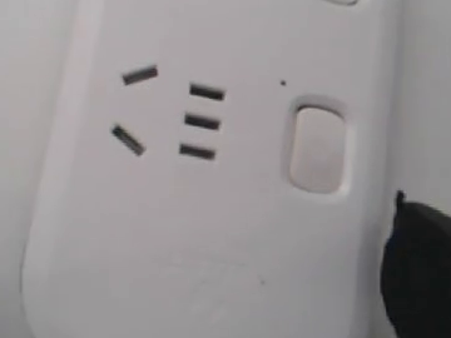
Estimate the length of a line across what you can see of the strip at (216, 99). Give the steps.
Physical span ≈ 7.2 cm
Opposite edges: (63, 74), (388, 129)
Span in the image = √((388 − 63)² + (129 − 74)²) = 330 px
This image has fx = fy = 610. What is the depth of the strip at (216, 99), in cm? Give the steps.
Distance from the camera = focal length × physical span / span in the image = 610 × 7.2 / 330 = 13.3 cm
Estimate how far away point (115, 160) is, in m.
0.123
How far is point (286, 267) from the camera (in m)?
0.124
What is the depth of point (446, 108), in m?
0.171
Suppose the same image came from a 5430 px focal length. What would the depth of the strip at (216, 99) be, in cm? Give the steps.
Distance from the camera = focal length × physical span / span in the image = 5430 × 7.2 / 330 = 118.5 cm
